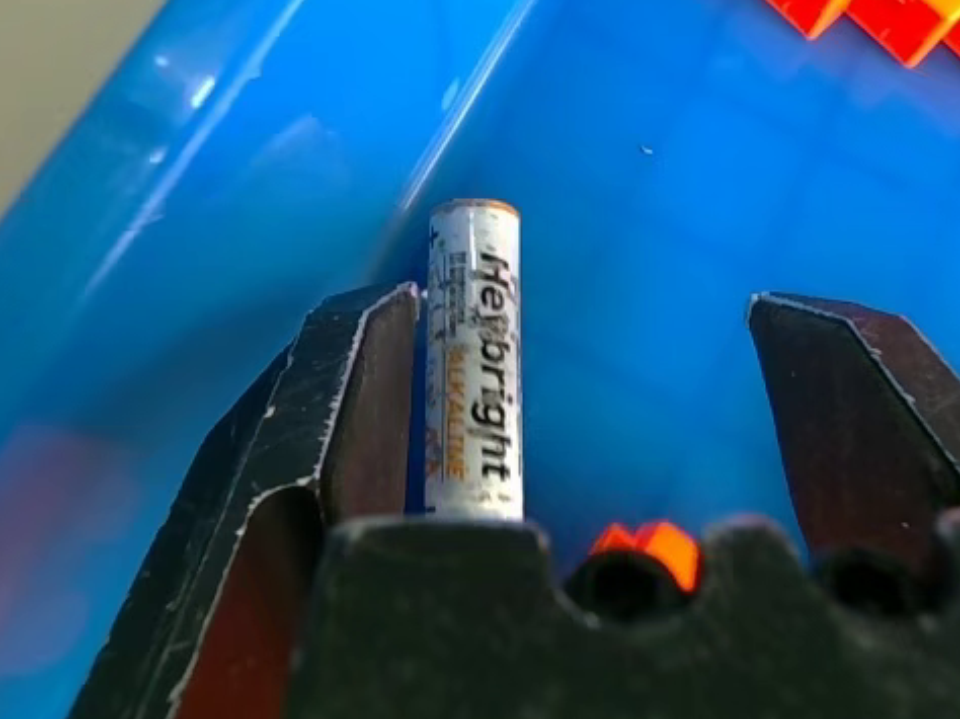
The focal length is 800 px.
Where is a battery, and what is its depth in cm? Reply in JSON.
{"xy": [474, 357], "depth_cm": 12.2}
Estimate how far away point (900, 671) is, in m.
0.050
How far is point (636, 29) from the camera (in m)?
0.151
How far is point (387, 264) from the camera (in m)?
0.134
